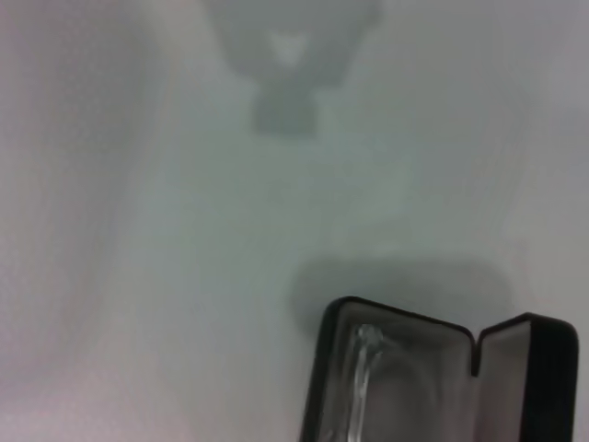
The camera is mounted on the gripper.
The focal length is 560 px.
If you measured from the camera, would pixel (98, 17) or pixel (473, 16) be closer? pixel (98, 17)
At what distance from the camera does pixel (282, 59) appear? [millimetres] approx. 251 mm
Could you estimate how far pixel (17, 97) is from the camera? [millimetres] approx. 224 mm
Find the depth of pixel (313, 191). [millimetres] approx. 241 mm
How far into the scene is pixel (66, 87), counting from the camera? [millimetres] approx. 229 mm
From the camera, how far is pixel (389, 186)? [millimetres] approx. 250 mm
